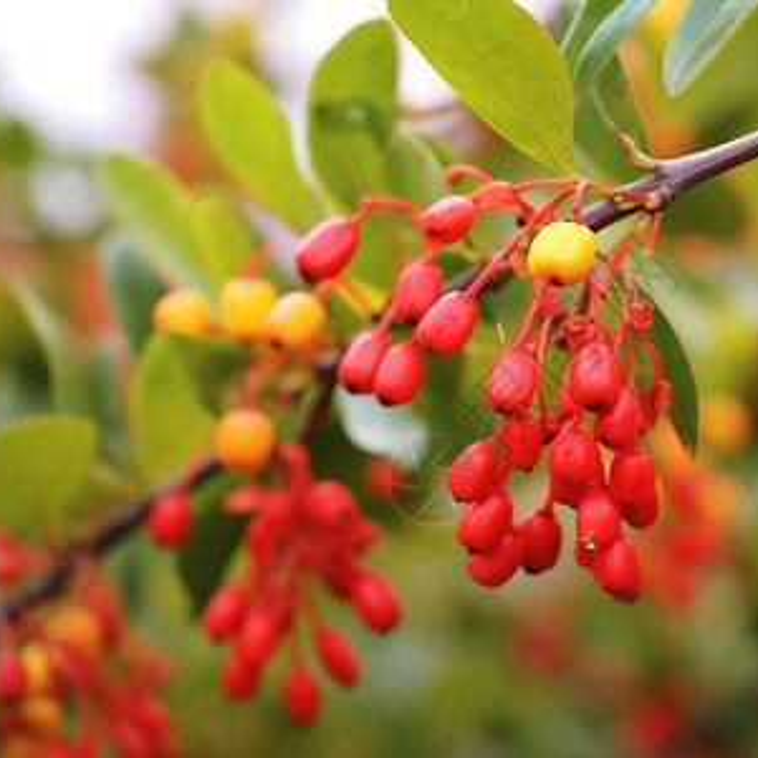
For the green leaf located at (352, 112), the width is 1.3 centimeters.
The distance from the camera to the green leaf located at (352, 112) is 26.9 centimeters.
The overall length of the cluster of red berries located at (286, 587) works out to 4.0 centimeters.
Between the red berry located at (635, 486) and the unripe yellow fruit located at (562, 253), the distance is 3.0 centimeters.
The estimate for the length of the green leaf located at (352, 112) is 2.7 centimeters.
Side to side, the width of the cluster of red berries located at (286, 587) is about 2.7 centimeters.
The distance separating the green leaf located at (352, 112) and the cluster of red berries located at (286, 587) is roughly 7.2 centimeters.
